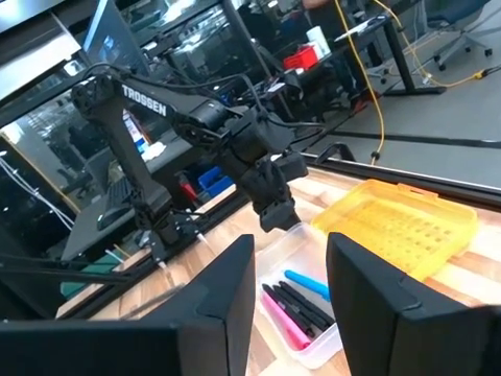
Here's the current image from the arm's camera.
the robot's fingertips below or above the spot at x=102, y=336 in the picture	above
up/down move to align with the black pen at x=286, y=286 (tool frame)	down by 245 mm
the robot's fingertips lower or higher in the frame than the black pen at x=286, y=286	higher
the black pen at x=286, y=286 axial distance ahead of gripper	304 mm
